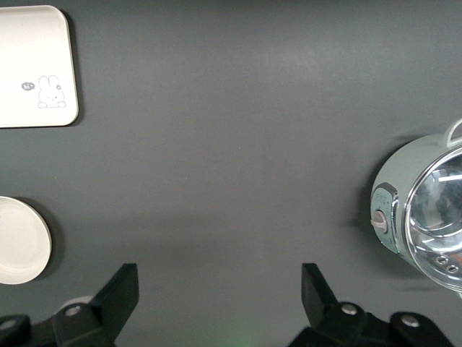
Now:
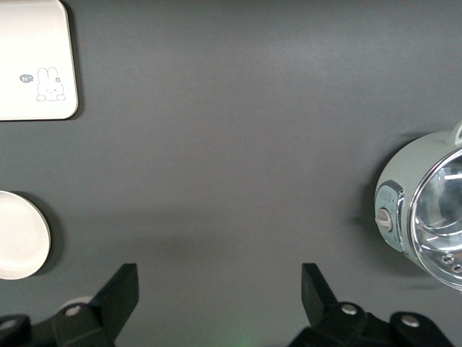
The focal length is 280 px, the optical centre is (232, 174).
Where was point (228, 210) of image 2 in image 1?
[226, 214]
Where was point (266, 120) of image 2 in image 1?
[263, 124]
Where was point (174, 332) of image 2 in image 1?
[174, 335]
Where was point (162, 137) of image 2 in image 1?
[161, 142]
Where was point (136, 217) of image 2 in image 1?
[136, 222]
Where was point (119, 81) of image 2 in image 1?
[118, 88]
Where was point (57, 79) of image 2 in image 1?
[58, 86]
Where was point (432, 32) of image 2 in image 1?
[424, 37]
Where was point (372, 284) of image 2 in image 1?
[369, 286]
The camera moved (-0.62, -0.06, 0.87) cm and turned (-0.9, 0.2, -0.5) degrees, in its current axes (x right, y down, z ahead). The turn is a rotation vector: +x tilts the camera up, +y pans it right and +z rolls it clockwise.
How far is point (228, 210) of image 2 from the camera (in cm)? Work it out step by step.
In image 1: (226, 214)
Lens distortion: small
Without the rotation = (226, 214) rotated by (0.9, -0.2, 0.5) degrees = (225, 209)
Parallax in x = 225 - 228 = -3 px, too small to triangulate
Depth ≈ 57.0 cm
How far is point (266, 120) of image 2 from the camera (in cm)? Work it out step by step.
In image 1: (263, 124)
Lens distortion: small
Without the rotation = (263, 124) rotated by (0.9, -0.2, 0.5) degrees = (263, 120)
Parallax in x = 263 - 266 = -3 px, too small to triangulate
Depth ≈ 53.1 cm
